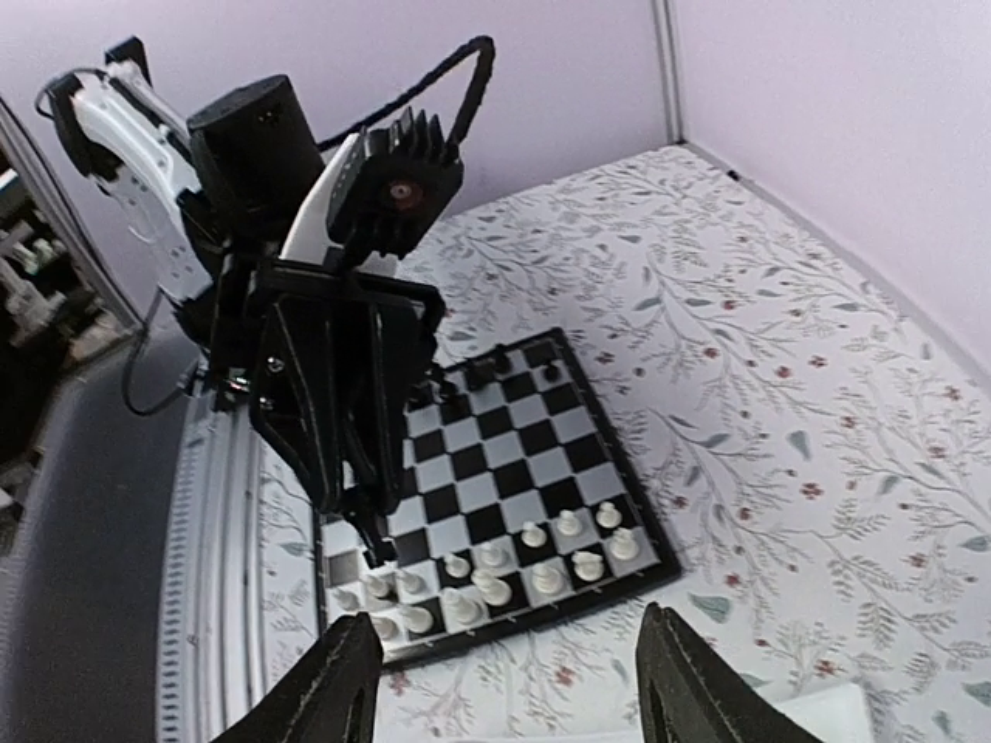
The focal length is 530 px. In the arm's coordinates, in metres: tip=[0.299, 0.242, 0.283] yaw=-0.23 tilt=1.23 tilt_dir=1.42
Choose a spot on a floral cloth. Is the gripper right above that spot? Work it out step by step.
Floral cloth: at (807, 440)
Spot straight below the gripper: (604, 736)
Error right in the image ≈ 0.201 m
Error up in the image ≈ 0.200 m
Image right, in the arm's axes = (cos(yaw), sin(yaw)) = (cos(-0.23), sin(-0.23)) = (0.974, -0.228)
Image up, in the arm's axes = (-sin(yaw), cos(yaw)) = (0.228, 0.974)
Move = error right * image right + error up * image up = 0.201 * (0.974, -0.228) + 0.200 * (0.228, 0.974) = (0.241, 0.149) m
New position = tip + move = (0.299, 0.242) + (0.241, 0.149) = (0.540, 0.391) m
Length of the move = sqrt(0.241^2 + 0.149^2) = 0.283 m
Lined up (within 0.02 m)? 0.283 >= 0.02, so no
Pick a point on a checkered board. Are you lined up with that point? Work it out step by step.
Checkered board: at (521, 449)
Spot straight below the gripper: (604, 736)
Error right in the image ≈ -0.043 m
Error up in the image ≈ 0.235 m
Image right, in the arm's axes = (cos(yaw), sin(yaw)) = (cos(-0.23), sin(-0.23)) = (0.974, -0.228)
Image up, in the arm's axes = (-sin(yaw), cos(yaw)) = (0.228, 0.974)
Move = error right * image right + error up * image up = -0.043 * (0.974, -0.228) + 0.235 * (0.228, 0.974) = (0.012, 0.239) m
New position = tip + move = (0.299, 0.242) + (0.012, 0.239) = (0.311, 0.481) m
Length of the move = sqrt(0.012^2 + 0.239^2) = 0.239 m
Lined up (within 0.02 m)? 0.239 >= 0.02, so no
